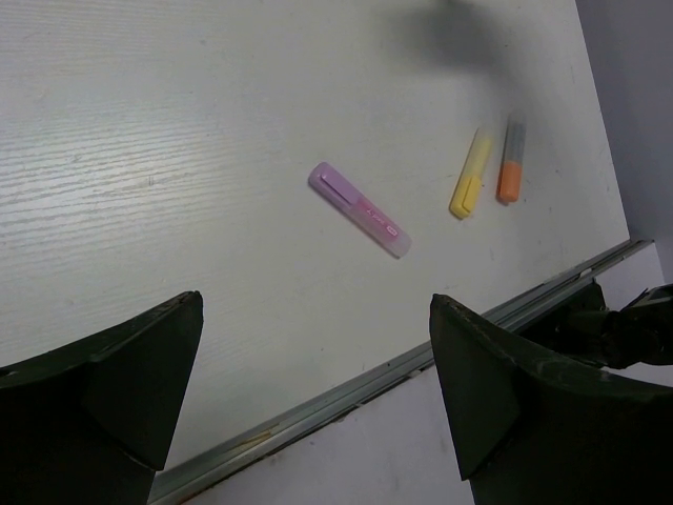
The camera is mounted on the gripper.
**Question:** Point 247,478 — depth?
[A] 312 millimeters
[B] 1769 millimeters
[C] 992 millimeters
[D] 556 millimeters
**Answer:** [A]

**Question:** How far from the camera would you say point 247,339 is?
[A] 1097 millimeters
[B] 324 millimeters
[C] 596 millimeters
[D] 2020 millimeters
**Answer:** [B]

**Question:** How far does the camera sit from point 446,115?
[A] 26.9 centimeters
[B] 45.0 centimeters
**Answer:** [B]

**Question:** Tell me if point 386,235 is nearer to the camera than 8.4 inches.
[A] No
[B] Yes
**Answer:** [A]

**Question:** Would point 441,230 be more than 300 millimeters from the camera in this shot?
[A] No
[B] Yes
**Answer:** [B]

